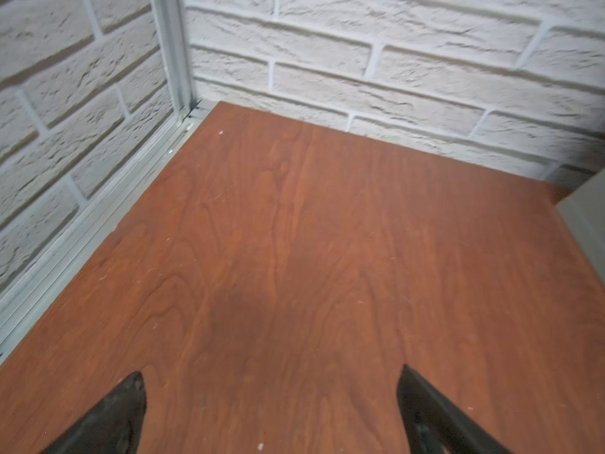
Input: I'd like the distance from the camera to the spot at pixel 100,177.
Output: 317 millimetres.
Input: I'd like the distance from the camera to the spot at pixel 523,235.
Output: 356 millimetres.
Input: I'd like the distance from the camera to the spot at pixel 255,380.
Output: 196 millimetres.
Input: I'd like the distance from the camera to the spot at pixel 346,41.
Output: 376 millimetres.
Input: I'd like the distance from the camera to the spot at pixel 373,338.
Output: 236 millimetres.
